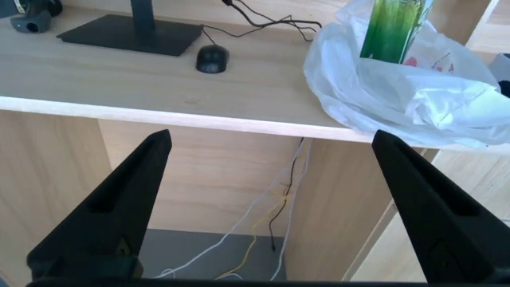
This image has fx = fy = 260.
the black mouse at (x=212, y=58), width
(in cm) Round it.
5 cm
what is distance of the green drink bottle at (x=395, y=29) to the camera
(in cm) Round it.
32 cm
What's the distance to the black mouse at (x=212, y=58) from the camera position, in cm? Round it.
40 cm
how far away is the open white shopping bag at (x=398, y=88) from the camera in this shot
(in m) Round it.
0.25 m
